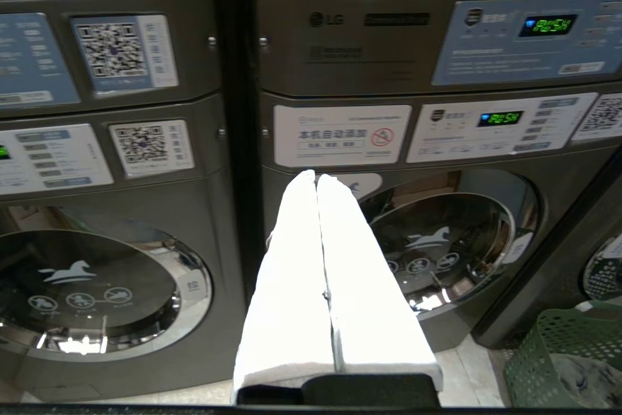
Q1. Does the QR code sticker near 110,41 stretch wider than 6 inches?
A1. no

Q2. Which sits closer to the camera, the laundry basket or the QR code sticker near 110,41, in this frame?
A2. the QR code sticker

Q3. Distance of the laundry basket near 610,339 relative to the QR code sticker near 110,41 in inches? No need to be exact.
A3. 58 inches

